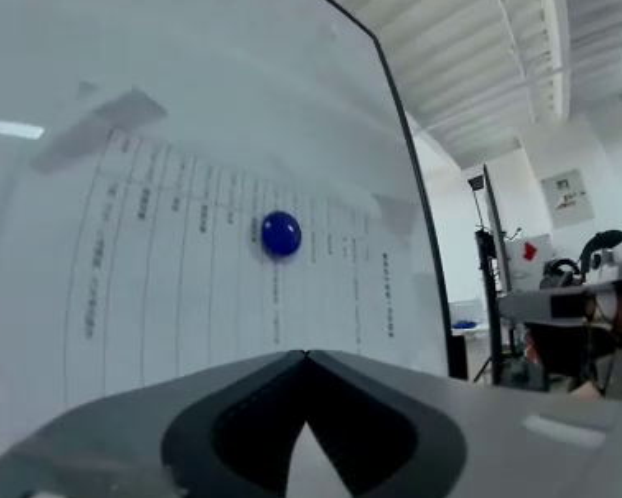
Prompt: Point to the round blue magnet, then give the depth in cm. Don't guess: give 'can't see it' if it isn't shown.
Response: [280, 234], 14.8 cm

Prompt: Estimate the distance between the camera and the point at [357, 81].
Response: 28.7 cm

